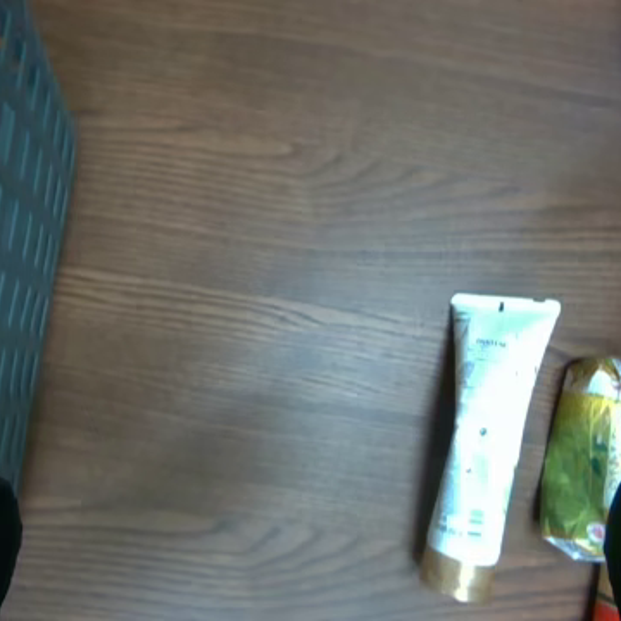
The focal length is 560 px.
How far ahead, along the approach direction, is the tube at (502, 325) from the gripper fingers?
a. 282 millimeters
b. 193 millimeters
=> a
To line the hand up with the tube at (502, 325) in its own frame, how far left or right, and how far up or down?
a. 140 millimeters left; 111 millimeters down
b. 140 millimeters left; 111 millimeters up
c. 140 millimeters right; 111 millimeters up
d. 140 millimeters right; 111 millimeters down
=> d
